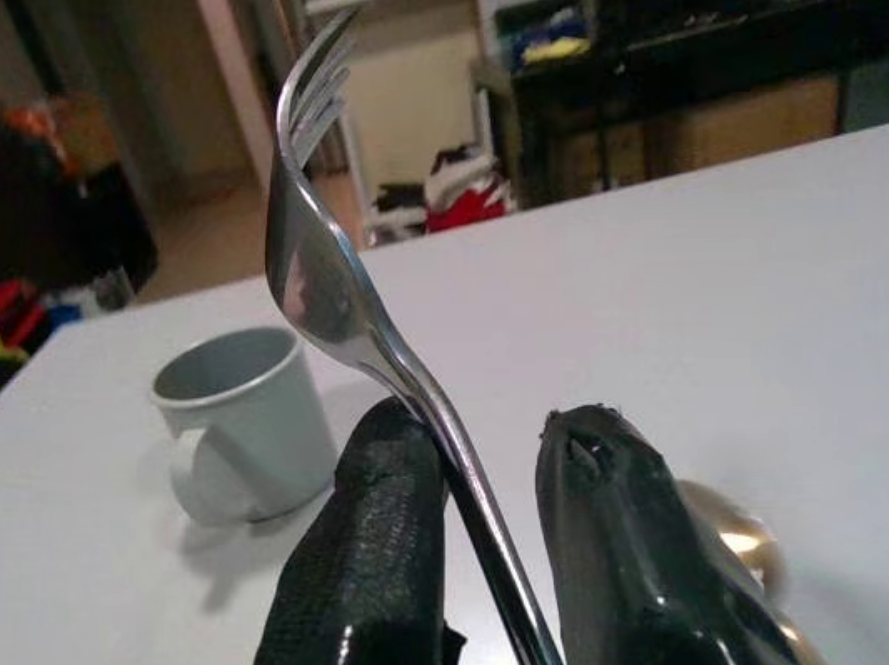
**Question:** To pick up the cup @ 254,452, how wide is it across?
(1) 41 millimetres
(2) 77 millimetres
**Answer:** (2) 77 millimetres

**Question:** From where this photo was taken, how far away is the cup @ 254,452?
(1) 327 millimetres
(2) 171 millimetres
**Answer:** (1) 327 millimetres

